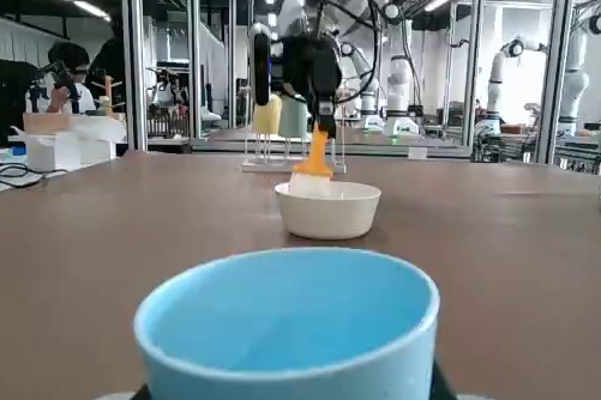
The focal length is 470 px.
Before approaching the blue cup, the arm must first move 0.005 meters left and 0.005 meters up.
